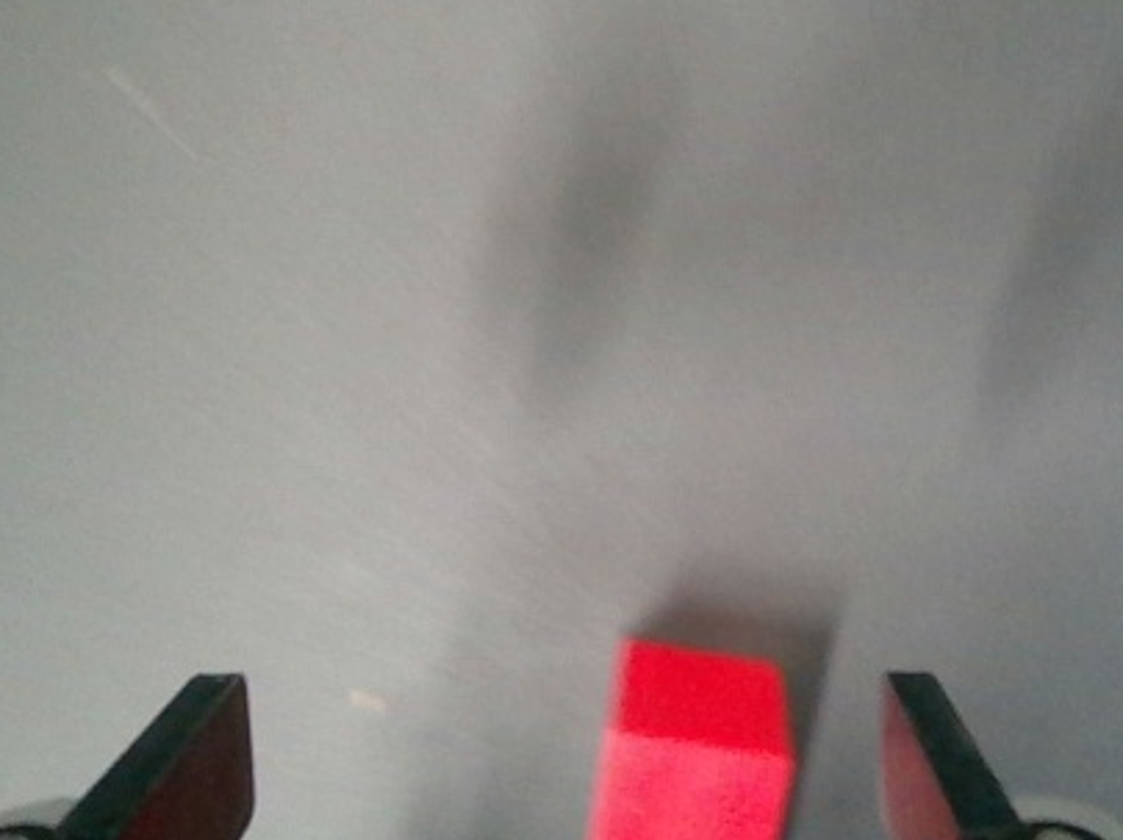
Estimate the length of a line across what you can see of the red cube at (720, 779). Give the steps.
Physical size ≈ 3.4 cm
Opposite edges: (599, 759), (788, 791)
Size in pixels = √((788 - 599)² + (791 - 759)²) = 192 px
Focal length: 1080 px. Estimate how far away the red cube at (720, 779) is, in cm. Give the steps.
Distance = focal length · physical size / size in pixels = 1080 · 3.4 / 192 = 19.1 cm
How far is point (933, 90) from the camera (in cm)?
20.2
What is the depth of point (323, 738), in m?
0.240
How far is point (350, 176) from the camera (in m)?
0.214
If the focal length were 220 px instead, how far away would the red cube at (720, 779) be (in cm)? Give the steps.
Distance = focal length · physical size / size in pixels = 220 · 3.4 / 192 = 3.9 cm
